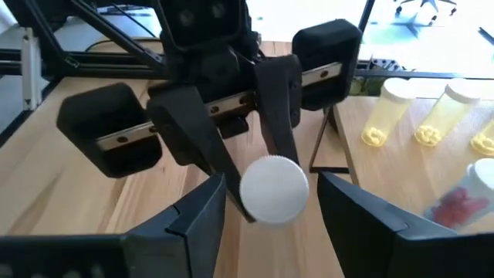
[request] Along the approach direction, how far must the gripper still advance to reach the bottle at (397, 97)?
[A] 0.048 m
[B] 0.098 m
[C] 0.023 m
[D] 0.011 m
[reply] [B] 0.098 m
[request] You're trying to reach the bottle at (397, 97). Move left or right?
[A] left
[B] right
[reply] [B] right
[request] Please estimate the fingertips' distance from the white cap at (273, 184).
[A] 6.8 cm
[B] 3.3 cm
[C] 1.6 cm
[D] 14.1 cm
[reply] [C] 1.6 cm
